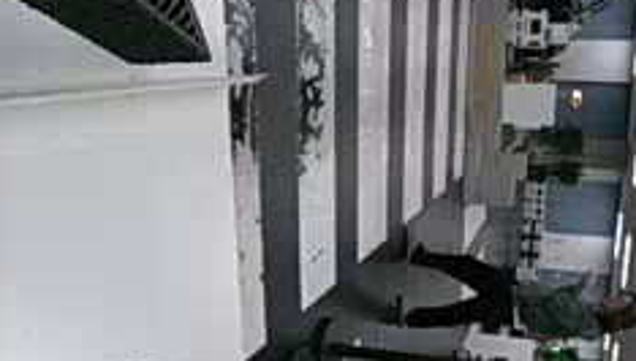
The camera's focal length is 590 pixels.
In this image, the depth of pixel (504, 118) is roughly 8.48 m.
In this image, the depth of pixel (618, 115) is roughly 12.44 m.
In this image, the depth of pixel (371, 359) is roughly 2.85 m.
In this image, the depth of pixel (259, 359) is roughly 2.33 m.
In this image, the depth of pixel (66, 185) is roughly 0.45 m.
